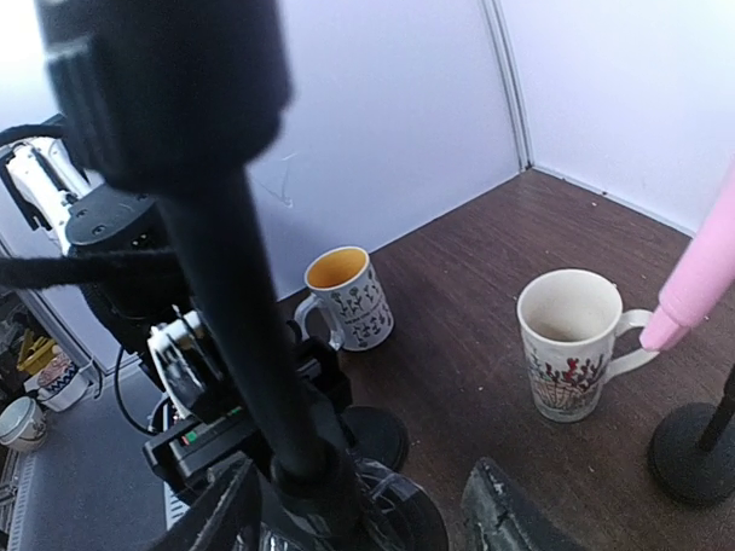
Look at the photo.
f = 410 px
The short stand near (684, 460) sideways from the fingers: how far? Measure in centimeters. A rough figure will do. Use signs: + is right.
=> 30
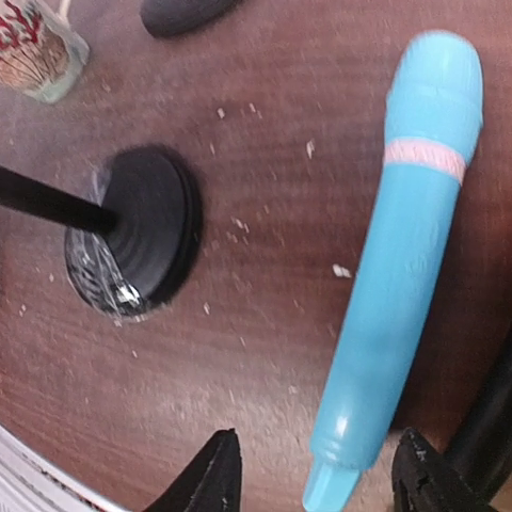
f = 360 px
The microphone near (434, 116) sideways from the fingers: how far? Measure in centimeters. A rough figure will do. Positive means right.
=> 5
